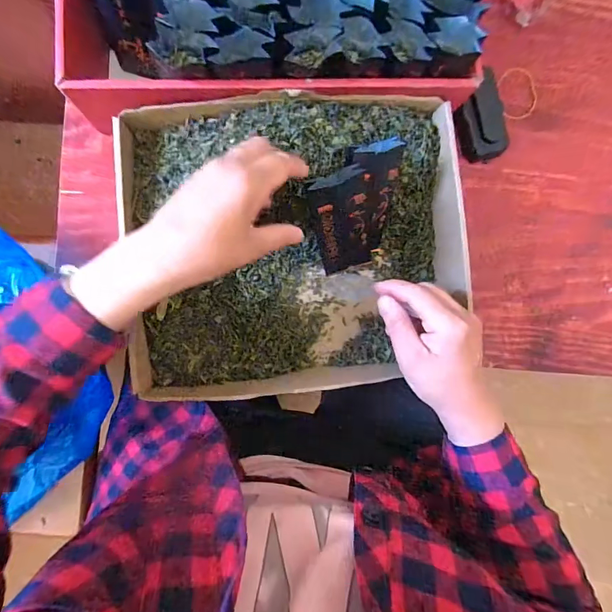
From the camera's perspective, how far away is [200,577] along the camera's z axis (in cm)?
23.7

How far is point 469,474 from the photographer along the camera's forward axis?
366 millimetres

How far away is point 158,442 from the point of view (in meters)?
0.483

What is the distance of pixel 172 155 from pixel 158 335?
7.07 inches

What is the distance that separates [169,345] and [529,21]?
0.569 metres

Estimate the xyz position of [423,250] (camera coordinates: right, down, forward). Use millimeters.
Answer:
(129, -63, 450)

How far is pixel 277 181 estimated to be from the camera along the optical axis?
29.0cm

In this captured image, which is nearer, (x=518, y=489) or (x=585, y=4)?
(x=518, y=489)

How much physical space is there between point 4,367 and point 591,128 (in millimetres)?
658

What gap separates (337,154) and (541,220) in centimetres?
28.5

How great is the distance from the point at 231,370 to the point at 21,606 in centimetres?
24.6

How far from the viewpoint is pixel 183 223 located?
0.847ft

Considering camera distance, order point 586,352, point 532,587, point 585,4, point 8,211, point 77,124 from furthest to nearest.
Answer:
point 8,211 > point 585,4 > point 586,352 > point 77,124 > point 532,587

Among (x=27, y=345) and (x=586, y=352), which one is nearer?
(x=27, y=345)

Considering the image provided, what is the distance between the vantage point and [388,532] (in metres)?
0.284

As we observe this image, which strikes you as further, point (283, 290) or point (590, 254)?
point (590, 254)

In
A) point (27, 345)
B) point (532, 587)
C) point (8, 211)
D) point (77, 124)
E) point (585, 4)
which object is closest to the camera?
point (27, 345)

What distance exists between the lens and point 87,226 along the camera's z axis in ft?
1.452

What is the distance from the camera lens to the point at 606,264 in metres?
0.506

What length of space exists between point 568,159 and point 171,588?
23.35 inches

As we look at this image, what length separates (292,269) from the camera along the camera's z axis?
447 mm

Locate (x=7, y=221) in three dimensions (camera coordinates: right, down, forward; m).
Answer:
(-0.917, -0.258, 1.155)

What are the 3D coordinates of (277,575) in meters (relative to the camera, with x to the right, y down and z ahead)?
(-0.019, 0.172, 0.259)
